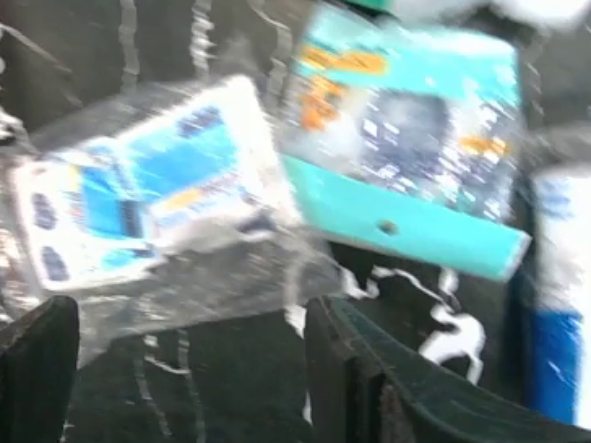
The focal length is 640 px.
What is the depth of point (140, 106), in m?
0.223
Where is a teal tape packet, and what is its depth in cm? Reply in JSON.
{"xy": [392, 189], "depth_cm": 19.3}
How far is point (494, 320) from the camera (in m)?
0.207
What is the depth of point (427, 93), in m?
0.183
